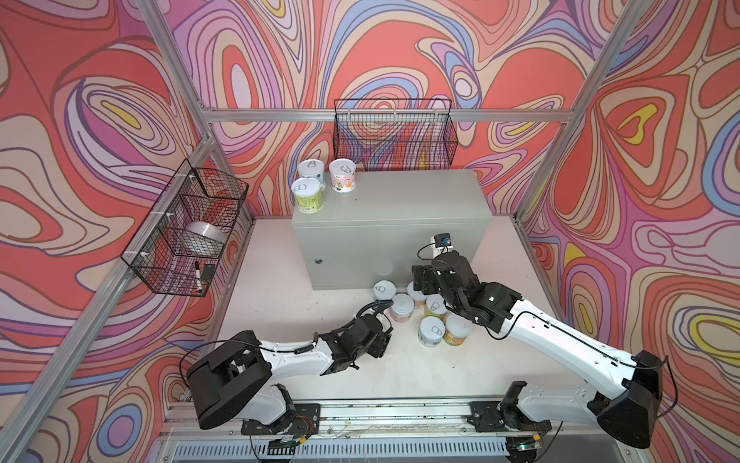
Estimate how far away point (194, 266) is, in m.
0.758
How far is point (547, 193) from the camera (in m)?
1.101
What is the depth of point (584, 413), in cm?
48.8
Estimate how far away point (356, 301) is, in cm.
97.4
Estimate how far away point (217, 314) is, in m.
0.992
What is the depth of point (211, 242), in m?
0.724
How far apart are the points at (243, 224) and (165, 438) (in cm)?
77.8
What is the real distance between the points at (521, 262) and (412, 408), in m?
0.690
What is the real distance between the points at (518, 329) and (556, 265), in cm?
69.9
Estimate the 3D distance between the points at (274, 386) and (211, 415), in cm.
24.4
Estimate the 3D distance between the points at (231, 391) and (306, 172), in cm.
54.3
